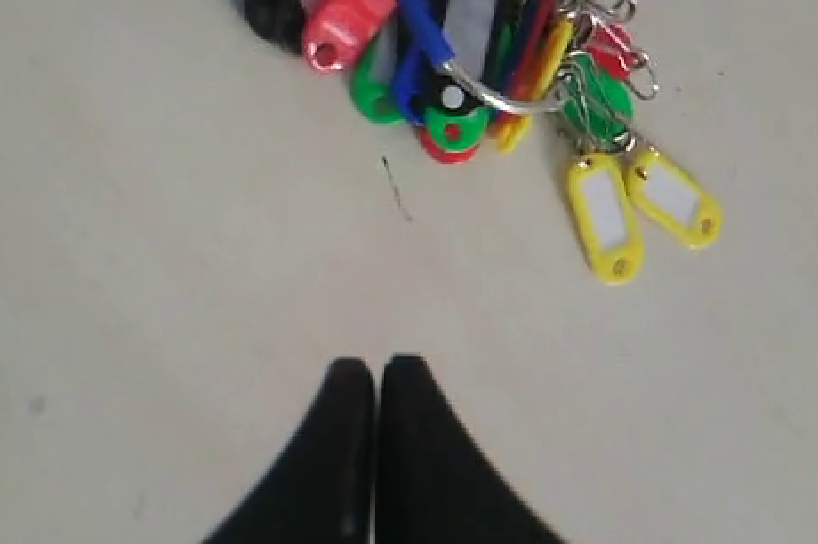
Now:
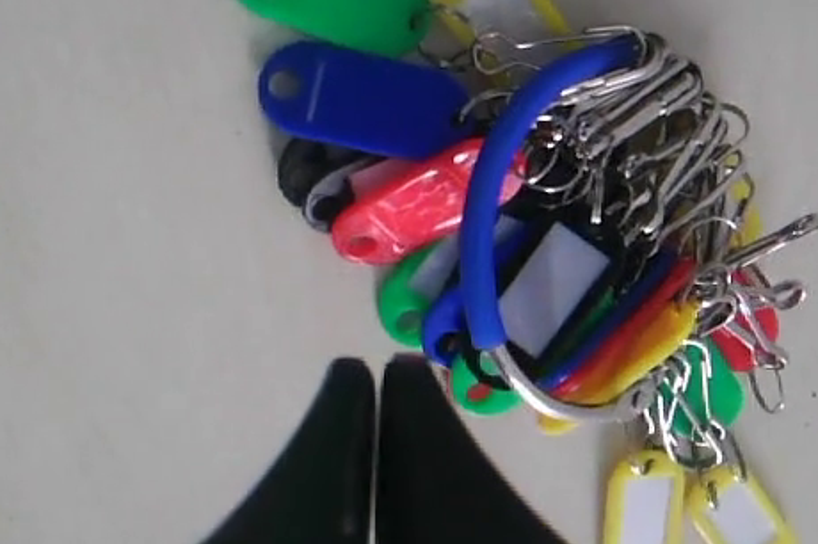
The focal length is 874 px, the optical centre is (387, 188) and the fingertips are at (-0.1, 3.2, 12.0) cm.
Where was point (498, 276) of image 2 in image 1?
[433, 18]
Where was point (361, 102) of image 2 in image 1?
out of view
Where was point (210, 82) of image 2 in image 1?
out of view
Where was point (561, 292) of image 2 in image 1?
[475, 30]
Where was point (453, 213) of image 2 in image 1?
[381, 3]
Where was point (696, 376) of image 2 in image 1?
[589, 78]
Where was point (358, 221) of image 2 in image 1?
[317, 32]
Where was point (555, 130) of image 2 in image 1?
out of view
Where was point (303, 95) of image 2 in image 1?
out of view
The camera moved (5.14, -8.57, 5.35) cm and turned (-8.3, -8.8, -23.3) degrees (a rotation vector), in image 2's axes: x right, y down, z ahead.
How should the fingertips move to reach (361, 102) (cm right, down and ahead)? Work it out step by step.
Match in image 1: out of view, so can't triangulate
Estimated depth ≈ 18.8 cm
Right of the camera = (x - centre x) × depth / focal length = (361 - 387) × 18.8 / 874 = -0.6 cm
Down from the camera = (y - centre y) × depth / focal length = (102 - 188) × 18.8 / 874 = -1.8 cm
From the fingertips = (right, down, depth) - fingertips = (-0.6, -1.8, 18.8) - (-0.1, 3.2, 12.0) = (-0.5, -5.0, 6.8) cm
Would closing now pinch that exact spot? no
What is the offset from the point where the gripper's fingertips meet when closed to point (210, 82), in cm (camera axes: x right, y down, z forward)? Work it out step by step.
Match in image 1: out of view, so can't triangulate
Estimated depth ≈ 19.1 cm
Right of the camera = (x - centre x) × depth / focal length = (210 - 387) × 19.1 / 874 = -3.9 cm
Down from the camera = (y - centre y) × depth / focal length = (82 - 188) × 19.1 / 874 = -2.3 cm
From the fingertips = (right, down, depth) - fingertips = (-3.9, -2.3, 19.1) - (-0.1, 3.2, 12.0) = (-3.8, -5.5, 7.1) cm
Would closing now pinch that exact spot? no
